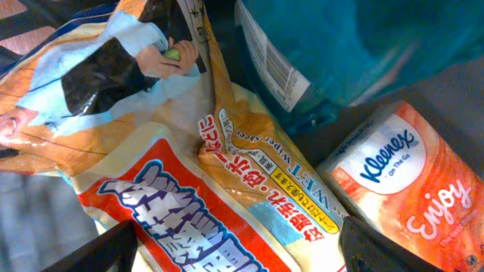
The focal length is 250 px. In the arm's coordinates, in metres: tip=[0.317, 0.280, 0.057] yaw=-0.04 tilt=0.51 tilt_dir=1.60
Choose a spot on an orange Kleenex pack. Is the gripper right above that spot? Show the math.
Orange Kleenex pack: pixel (409, 181)
Going straight down, the gripper lands at: (240, 223)
Gap right in the image ≈ 0.070 m
Gap up in the image ≈ 0.016 m
Image right, in the arm's axes = (cos(yaw), sin(yaw)) = (cos(-0.04), sin(-0.04)) = (0.999, -0.040)
Image up, in the arm's axes = (-sin(yaw), cos(yaw)) = (0.040, 0.999)
Move = gap right · image right + gap up · image up = 0.070 · (0.999, -0.040) + 0.016 · (0.040, 0.999) = (0.071, 0.013) m
New position = tip + move = (0.317, 0.280) + (0.071, 0.013) = (0.388, 0.293) m
Distance to move = √(0.071² + 0.013²) = 0.072 m
Lined up (within 0.02 m)? 0.072 ≥ 0.02, so no
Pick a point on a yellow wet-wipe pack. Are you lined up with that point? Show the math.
Yellow wet-wipe pack: pixel (264, 204)
Going straight down, the gripper lands at: (240, 223)
Gap right in the image ≈ 0.010 m
Gap up in the image ≈ 0.007 m
Image right, in the arm's axes = (cos(yaw), sin(yaw)) = (cos(-0.04), sin(-0.04)) = (0.999, -0.040)
Image up, in the arm's axes = (-sin(yaw), cos(yaw)) = (0.040, 0.999)
Move = gap right · image right + gap up · image up = 0.010 · (0.999, -0.040) + 0.007 · (0.040, 0.999) = (0.010, 0.007) m
New position = tip + move = (0.317, 0.280) + (0.010, 0.007) = (0.327, 0.287) m
Distance to move = √(0.010² + 0.007²) = 0.012 m
Lined up (within 0.02 m)? 0.012 < 0.02, so yes
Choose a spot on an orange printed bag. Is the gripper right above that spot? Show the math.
Orange printed bag: pixel (99, 75)
Going straight down, the gripper lands at: (240, 223)
Gap right in the image ≈ -0.038 m
Gap up in the image ≈ 0.048 m
Image right, in the arm's axes = (cos(yaw), sin(yaw)) = (cos(-0.04), sin(-0.04)) = (0.999, -0.040)
Image up, in the arm's axes = (-sin(yaw), cos(yaw)) = (0.040, 0.999)
Move = gap right · image right + gap up · image up = -0.038 · (0.999, -0.040) + 0.048 · (0.040, 0.999) = (-0.036, 0.049) m
New position = tip + move = (0.317, 0.280) + (-0.036, 0.049) = (0.281, 0.329) m
Distance to move = √((-0.036)² + 0.049²) = 0.061 m
Lined up (within 0.02 m)? 0.061 ≥ 0.02, so no
